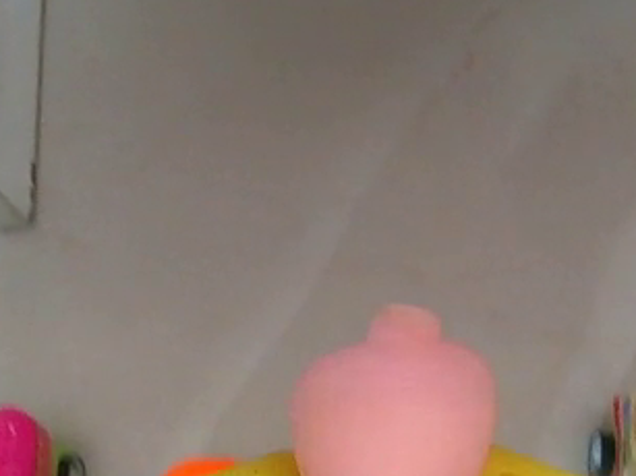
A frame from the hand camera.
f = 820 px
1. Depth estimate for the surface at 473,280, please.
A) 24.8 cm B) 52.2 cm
A)
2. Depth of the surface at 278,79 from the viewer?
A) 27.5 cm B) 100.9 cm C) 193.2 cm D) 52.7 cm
A)
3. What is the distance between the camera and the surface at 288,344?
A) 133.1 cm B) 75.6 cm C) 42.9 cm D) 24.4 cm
D)
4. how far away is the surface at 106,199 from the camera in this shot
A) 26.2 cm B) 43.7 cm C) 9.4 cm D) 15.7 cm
A)
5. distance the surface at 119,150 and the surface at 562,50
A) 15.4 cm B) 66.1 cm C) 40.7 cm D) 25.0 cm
A)
